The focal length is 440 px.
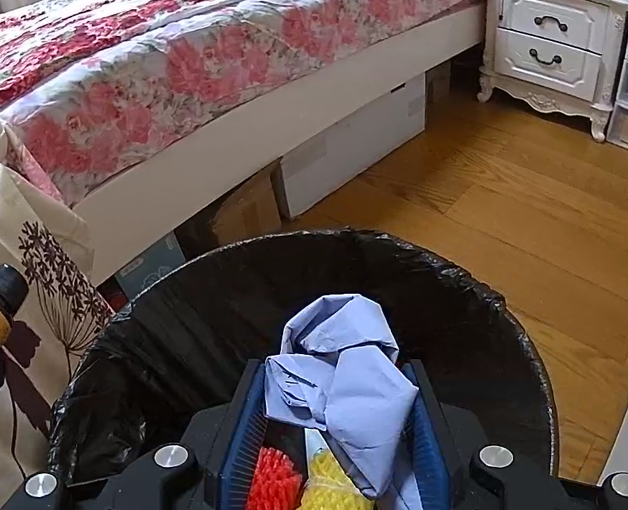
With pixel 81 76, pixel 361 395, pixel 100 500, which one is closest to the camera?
pixel 100 500

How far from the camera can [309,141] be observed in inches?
44.08

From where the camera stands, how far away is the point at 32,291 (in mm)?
304

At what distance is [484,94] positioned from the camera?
64.18 inches

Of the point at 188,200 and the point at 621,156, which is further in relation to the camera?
the point at 621,156

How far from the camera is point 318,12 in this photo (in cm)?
88.4

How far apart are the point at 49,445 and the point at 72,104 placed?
0.568m

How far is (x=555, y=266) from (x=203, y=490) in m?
1.119

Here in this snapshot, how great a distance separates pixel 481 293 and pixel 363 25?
3.178 feet

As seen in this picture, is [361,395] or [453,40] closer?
[361,395]

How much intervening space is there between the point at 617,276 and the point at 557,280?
0.184m

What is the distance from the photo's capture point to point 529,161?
4.380 ft

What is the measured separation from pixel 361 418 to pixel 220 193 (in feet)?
2.875

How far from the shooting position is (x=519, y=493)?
6.3 centimetres

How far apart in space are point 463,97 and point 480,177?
0.586m

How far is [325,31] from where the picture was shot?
3.041 ft

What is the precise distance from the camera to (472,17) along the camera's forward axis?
1389 millimetres

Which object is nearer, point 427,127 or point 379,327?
point 379,327

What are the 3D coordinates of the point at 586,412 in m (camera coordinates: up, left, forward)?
(-0.310, -0.534, 0.715)

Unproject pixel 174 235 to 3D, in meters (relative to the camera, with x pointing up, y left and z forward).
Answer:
(0.042, 0.301, 0.924)

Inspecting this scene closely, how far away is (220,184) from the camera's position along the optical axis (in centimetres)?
91.9

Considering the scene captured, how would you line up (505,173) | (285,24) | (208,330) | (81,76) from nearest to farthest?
1. (208,330)
2. (81,76)
3. (285,24)
4. (505,173)

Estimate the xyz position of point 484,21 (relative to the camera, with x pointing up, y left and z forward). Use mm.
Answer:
(918, -652, 1467)
